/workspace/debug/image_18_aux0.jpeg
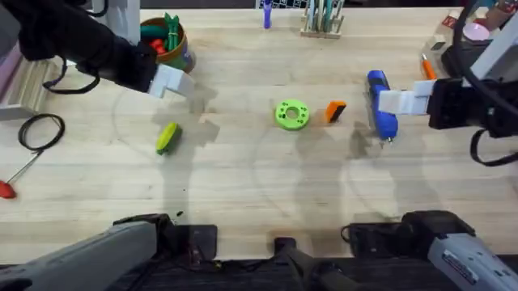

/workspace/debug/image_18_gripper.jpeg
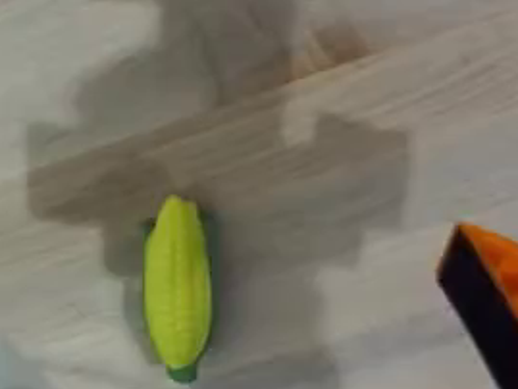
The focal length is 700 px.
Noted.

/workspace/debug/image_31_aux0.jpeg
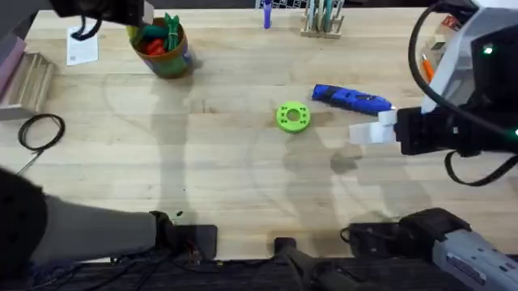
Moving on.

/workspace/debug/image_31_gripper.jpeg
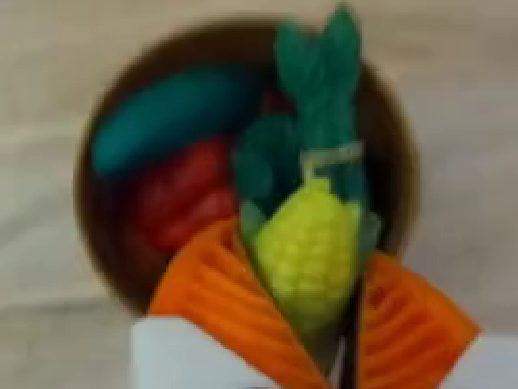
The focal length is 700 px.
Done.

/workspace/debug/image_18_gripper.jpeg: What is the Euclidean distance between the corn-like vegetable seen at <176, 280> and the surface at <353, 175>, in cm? Approximately 10.4 cm.
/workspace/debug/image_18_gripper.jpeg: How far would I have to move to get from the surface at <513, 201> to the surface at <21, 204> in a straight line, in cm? Approximately 24.7 cm.
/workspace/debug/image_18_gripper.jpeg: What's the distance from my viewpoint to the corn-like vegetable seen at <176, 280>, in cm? Approximately 33.4 cm.
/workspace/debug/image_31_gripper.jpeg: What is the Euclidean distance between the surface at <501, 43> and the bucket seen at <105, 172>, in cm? Approximately 23.8 cm.
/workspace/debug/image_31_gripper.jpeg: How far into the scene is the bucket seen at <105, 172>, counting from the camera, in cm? Approximately 32.2 cm.
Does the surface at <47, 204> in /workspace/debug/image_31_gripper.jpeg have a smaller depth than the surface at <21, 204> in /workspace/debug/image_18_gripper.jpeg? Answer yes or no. No.
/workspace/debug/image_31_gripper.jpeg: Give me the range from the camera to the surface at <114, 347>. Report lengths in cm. Approximately 38.9 cm.
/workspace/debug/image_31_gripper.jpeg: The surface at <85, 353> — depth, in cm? Approximately 38.8 cm.
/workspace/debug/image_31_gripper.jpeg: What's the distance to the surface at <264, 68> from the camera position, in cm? Approximately 35.3 cm.
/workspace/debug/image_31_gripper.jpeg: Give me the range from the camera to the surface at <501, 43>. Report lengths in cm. Approximately 42.9 cm.
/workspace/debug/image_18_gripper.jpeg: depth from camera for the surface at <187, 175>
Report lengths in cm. Approximately 35.5 cm.
